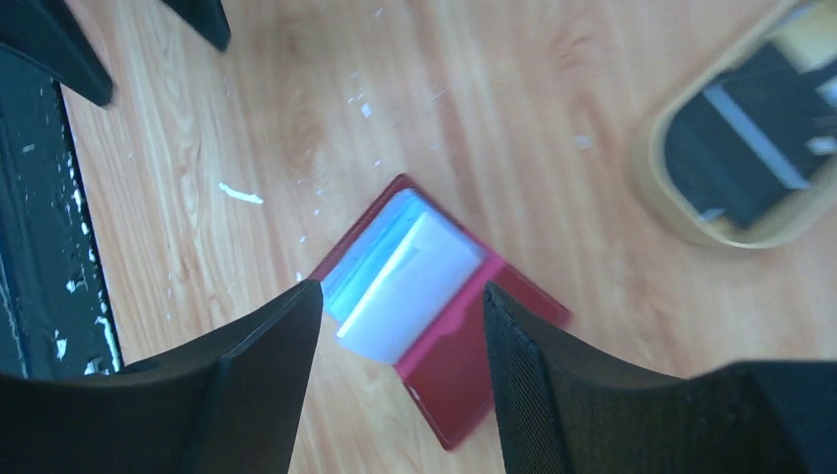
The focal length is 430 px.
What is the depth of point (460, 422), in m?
0.24
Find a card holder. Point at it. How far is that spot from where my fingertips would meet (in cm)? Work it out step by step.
Where the fingertips would meet: at (397, 290), depth: about 14.9 cm
Card holder: at (434, 351), depth: about 27.1 cm
Ahead = object depth - fingertip depth = 27.1 - 14.9 = 12.2 cm
Right of the fingertips: about 1.9 cm
Down from the fingertips: about 5.5 cm
Total distance = sqrt(ahead^2 + right^2 + down^2) = sqrt(12.2^2 + 1.9^2 + 5.5^2) = 13.5 cm
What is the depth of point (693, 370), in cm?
28.6
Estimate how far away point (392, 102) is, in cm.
29.8
